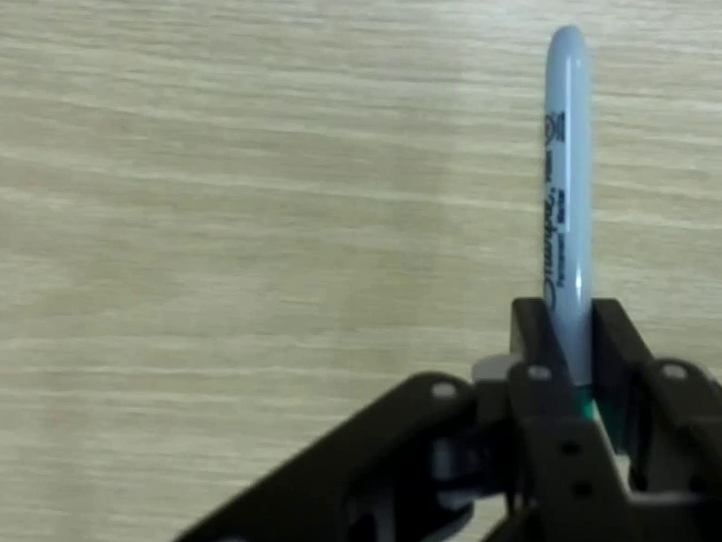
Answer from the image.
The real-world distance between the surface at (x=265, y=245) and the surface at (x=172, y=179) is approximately 1.4 inches.
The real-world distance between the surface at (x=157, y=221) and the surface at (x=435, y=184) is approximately 3.4 inches.
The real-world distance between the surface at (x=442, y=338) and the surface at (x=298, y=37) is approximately 3.9 inches.
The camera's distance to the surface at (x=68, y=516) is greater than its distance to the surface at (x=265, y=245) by 1.3 inches.
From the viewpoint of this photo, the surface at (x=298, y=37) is 7.8 inches away.
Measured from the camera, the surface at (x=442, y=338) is 8.2 inches away.
